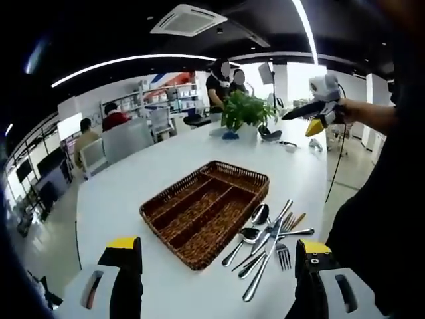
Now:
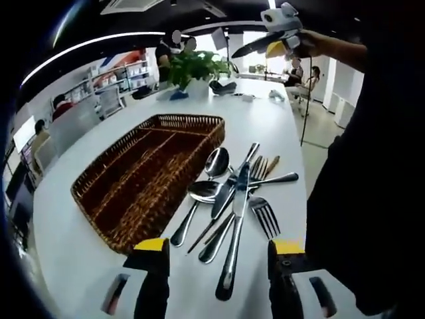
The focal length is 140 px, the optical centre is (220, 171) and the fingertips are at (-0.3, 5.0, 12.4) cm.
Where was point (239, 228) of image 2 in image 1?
[265, 261]
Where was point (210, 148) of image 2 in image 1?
[257, 203]
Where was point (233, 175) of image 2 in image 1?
[269, 226]
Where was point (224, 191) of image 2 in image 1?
[261, 236]
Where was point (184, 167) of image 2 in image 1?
[239, 218]
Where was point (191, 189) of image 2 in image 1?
[241, 232]
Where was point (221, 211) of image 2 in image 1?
[257, 249]
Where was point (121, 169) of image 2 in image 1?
[186, 204]
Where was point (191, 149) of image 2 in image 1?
[243, 201]
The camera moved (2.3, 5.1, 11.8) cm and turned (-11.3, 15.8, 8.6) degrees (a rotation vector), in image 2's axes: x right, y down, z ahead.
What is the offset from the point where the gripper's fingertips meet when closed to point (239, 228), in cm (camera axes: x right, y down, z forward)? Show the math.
In image 1: (265, 261)
Lens distortion: too large to triangulate
Estimated depth ~ 18.1 cm
Right of the camera ~ 2.6 cm
Down from the camera ~ 8.0 cm
From the fingertips = (right, down, depth) - fingertips = (2.6, 8.0, 18.1) - (-0.3, 5.0, 12.4) = (2.9, 3.0, 5.7) cm
If I closed now, would that point be between the fingertips? no
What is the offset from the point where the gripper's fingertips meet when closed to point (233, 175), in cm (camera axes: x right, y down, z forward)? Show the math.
In image 1: (269, 226)
Lens distortion: too large to triangulate
Estimated depth ~ 24.9 cm
Right of the camera = (x - centre x) * depth / focal length = (233 - 220) * 24.9 / 140 = 2.3 cm
Down from the camera = (y - centre y) * depth / focal length = (175 - 171) * 24.9 / 140 = 0.7 cm
From the fingertips = (right, down, depth) - fingertips = (2.3, 0.7, 24.9) - (-0.3, 5.0, 12.4) = (2.6, -4.3, 12.5) cm
If I closed now, would that point be between the fingertips? no
